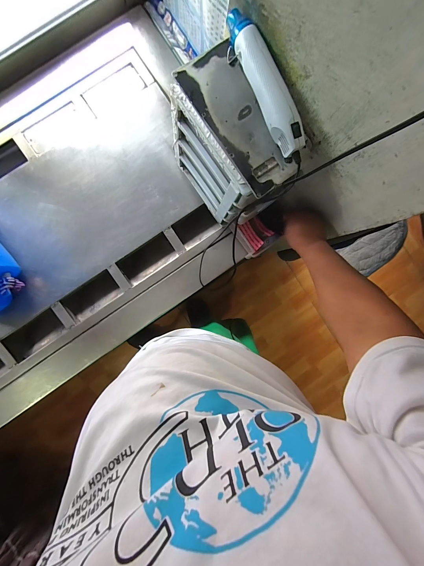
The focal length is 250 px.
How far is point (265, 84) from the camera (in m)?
0.357
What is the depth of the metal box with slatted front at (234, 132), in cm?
52.0
